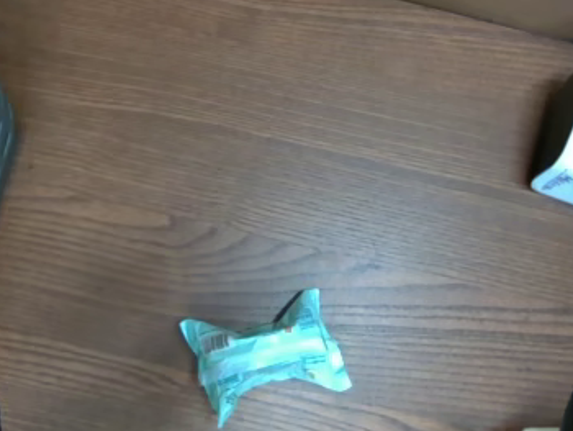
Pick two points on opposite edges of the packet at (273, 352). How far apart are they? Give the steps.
Real span ≈ 10.8 cm
Opposite edges: (197, 375), (330, 335)
Span in pixels = √((330 − 197)² + (375 − 335)²) = 139 px
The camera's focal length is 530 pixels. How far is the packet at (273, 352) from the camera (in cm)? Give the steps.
Depth = focal length × real span / span in pixels = 530 × 10.8 / 139 = 41.2 cm
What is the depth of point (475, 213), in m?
0.481
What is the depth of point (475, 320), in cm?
46.7
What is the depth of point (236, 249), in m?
0.461
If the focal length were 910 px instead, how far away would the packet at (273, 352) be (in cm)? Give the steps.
Depth = focal length × real span / span in pixels = 910 × 10.8 / 139 = 70.7 cm
